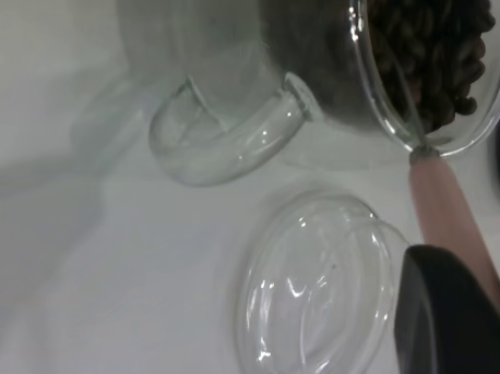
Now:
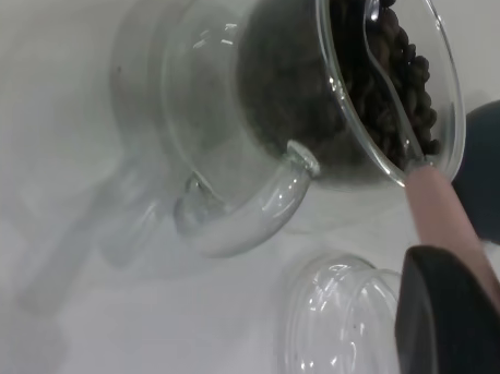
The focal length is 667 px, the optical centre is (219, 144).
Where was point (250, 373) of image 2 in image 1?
[206, 294]
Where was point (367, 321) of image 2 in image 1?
[350, 266]
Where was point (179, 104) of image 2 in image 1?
out of view
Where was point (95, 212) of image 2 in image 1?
[68, 99]
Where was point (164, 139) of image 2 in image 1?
[167, 33]
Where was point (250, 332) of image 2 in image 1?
[216, 253]
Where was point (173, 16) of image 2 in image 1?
out of view
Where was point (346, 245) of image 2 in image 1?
[347, 183]
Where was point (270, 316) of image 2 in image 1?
[242, 241]
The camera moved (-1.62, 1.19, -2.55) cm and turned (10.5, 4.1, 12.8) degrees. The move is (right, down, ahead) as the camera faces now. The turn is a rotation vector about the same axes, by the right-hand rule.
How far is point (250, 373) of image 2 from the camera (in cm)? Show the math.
Match in image 1: (206, 294)
Lens distortion: small
Without the rotation = (206, 294) rotated by (-10.5, -4.1, -12.8) degrees = (206, 434)
Disparity in y = 434 − 373 = 61 px
Pixels from centre = 434 − 144 = 290 px
Depth = (focal length × move down − pixels from centre × move ahead) ÷ disparity = (667 × 1.19 − 290 × (-2.55)) ÷ 61 = (793.73 − (-739.5)) ÷ 61 = 1533.23 ÷ 61 = 25.1 cm
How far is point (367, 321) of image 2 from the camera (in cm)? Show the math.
Match in image 1: (350, 266)
Lens distortion: small
Without the rotation = (350, 266) rotated by (-10.5, -4.1, -12.8) degrees = (345, 366)
Disparity in y = 366 − 321 = 45 px
Pixels from centre = 366 − 144 = 222 px
Depth = (focal length × move down − pixels from centre × move ahead) ÷ disparity = (667 × 1.19 − 222 × (-2.55)) ÷ 45 = (793.73 − (-566.1)) ÷ 45 = 1359.83 ÷ 45 = 30.2 cm
